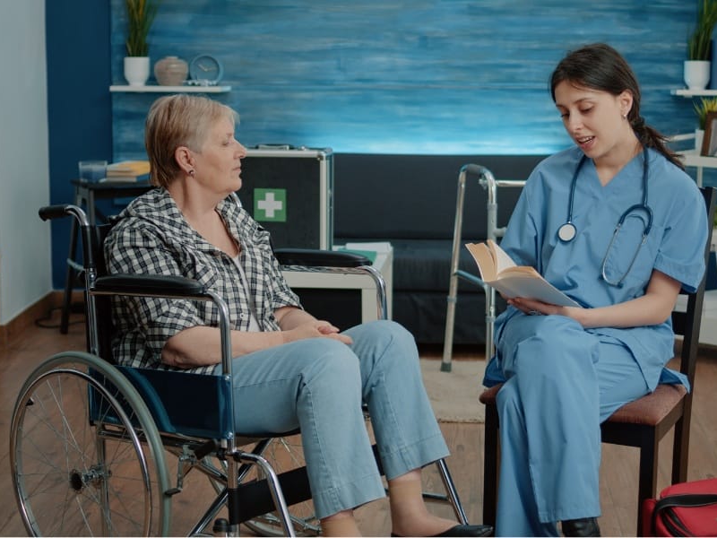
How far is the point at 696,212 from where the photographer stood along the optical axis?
7.41 ft

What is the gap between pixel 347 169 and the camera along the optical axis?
15.5 ft

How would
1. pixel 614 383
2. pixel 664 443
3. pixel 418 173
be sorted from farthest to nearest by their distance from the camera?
pixel 418 173 → pixel 664 443 → pixel 614 383

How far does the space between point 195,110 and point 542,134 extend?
9.45ft

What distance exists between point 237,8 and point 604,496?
2932mm

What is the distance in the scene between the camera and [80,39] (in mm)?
4885

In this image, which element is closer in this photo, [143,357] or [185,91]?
[143,357]

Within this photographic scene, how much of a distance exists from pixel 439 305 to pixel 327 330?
2069 millimetres

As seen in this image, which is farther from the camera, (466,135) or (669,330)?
(466,135)

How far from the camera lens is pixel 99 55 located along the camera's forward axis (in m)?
4.90

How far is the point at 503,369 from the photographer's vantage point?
2.25m

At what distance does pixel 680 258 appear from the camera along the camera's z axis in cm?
224

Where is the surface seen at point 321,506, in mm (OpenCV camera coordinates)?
(-65, 413, 1922)

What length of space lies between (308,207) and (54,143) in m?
2.16

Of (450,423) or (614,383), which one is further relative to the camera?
(450,423)

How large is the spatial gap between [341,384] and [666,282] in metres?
0.75

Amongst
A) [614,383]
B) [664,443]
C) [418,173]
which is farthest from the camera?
[418,173]

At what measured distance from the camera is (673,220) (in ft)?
7.43

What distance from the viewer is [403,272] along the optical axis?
422 cm

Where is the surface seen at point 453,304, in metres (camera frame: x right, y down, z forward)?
(0.34, 0.13, 3.93)

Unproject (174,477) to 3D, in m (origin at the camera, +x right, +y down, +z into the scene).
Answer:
(-0.49, 0.56, 2.94)

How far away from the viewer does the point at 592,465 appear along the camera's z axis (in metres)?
2.02

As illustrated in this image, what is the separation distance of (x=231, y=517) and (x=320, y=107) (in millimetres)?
3130
